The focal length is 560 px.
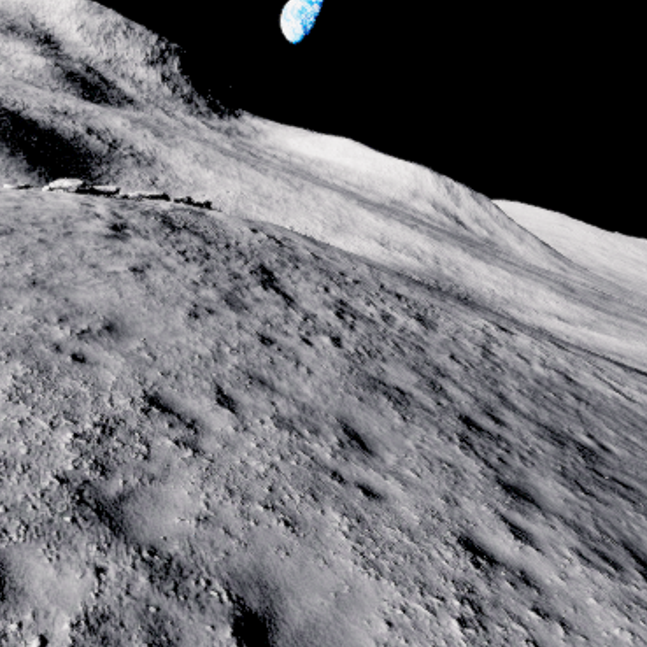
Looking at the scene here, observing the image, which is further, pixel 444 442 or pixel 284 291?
pixel 284 291

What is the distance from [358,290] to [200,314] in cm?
931

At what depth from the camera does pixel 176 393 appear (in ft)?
24.3

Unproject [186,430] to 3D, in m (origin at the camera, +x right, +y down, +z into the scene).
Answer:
(-1.62, 1.26, 6.61)

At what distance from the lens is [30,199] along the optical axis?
16560 mm

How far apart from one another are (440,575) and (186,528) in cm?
257

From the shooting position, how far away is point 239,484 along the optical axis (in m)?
5.93

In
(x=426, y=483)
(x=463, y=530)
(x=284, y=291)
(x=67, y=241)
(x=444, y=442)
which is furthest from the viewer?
(x=284, y=291)

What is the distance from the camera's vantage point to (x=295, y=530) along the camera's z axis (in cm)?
554

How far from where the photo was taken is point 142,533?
4.76m

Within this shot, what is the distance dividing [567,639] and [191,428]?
14.6 ft

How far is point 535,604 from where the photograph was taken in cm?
578

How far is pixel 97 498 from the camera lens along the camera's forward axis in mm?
4965

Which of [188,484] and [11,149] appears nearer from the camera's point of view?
[188,484]

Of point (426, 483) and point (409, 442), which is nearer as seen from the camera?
point (426, 483)

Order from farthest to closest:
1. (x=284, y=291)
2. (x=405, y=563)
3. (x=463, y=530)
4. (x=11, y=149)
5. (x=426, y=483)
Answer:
(x=11, y=149) → (x=284, y=291) → (x=426, y=483) → (x=463, y=530) → (x=405, y=563)

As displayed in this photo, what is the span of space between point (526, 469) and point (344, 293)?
31.9 ft

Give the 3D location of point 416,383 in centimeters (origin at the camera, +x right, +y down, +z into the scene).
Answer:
(188, 122, 1152)

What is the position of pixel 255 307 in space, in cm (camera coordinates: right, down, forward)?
(-157, -36, 1272)

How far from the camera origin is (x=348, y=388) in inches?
387

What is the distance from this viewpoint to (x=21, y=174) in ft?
236

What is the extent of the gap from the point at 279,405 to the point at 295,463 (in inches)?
59.7

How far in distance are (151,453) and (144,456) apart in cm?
11
